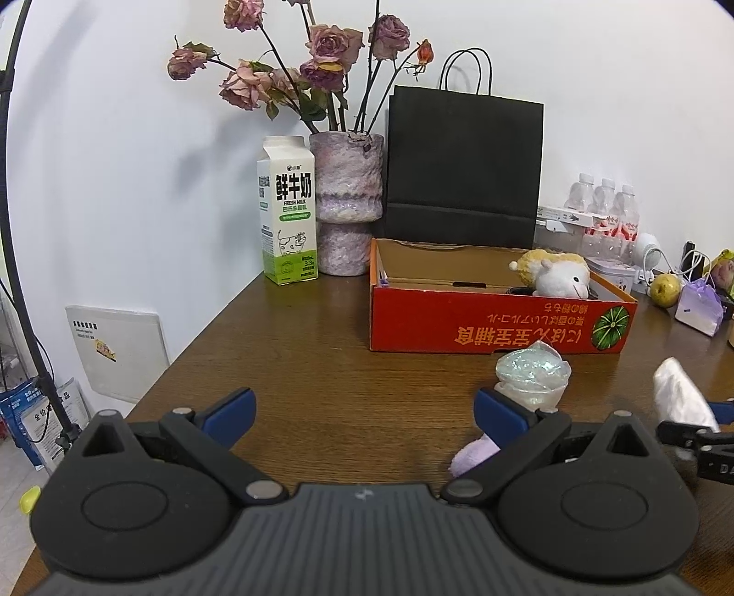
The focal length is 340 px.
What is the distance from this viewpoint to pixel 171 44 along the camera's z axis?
1.676ft

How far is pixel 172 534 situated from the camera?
0.04m

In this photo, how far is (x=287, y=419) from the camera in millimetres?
256

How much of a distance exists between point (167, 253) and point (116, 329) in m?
0.32

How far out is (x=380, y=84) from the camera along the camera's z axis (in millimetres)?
551

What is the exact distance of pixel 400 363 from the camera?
336mm

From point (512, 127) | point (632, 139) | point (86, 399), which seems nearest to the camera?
point (512, 127)

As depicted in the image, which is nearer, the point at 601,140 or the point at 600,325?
the point at 600,325

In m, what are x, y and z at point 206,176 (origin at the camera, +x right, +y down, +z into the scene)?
(-0.339, -0.275, 0.638)

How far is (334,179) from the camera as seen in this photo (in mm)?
508

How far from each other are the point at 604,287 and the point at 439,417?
0.32m

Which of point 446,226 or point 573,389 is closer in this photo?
point 573,389

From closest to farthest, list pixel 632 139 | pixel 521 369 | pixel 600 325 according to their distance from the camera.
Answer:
pixel 521 369, pixel 600 325, pixel 632 139

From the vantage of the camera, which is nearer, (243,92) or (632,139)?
(243,92)

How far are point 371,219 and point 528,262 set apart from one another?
25.7 cm

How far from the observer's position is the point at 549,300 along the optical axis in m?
0.32

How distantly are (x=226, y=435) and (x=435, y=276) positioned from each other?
482 millimetres

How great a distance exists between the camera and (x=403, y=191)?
0.53 metres

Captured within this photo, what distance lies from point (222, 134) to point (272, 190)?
0.28 metres

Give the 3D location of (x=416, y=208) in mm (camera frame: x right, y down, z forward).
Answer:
(83, -156, 534)

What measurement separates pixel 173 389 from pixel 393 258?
38.0 cm

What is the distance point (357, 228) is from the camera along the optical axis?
55.6 cm

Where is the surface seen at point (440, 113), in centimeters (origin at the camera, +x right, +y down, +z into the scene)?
(12.0, -30.7, 47.7)
